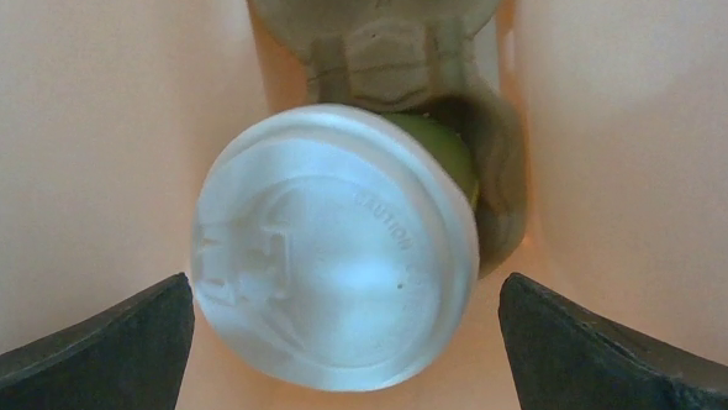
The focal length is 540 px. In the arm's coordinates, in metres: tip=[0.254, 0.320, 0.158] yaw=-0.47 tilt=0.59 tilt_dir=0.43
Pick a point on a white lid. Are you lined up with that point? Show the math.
White lid: pixel (333, 247)
Where the gripper would land: (345, 282)
Error right in the picture ≈ -0.005 m
Error up in the picture ≈ 0.015 m
Picture right, in the arm's axes = (cos(yaw), sin(yaw)) = (cos(-0.47), sin(-0.47)) = (0.892, -0.453)
Picture up, in the arm's axes = (-sin(yaw), cos(yaw)) = (0.453, 0.892)
Move = error right × picture right + error up × picture up = -0.005 × (0.892, -0.453) + 0.015 × (0.453, 0.892) = (0.002, 0.016) m
Goal = tip + move = (0.254, 0.320) + (0.002, 0.016) = (0.256, 0.336) m
Length of the move = √(0.002² + 0.016²) = 0.016 m
Lined up (within 0.02 m)? 0.016 < 0.02, so yes
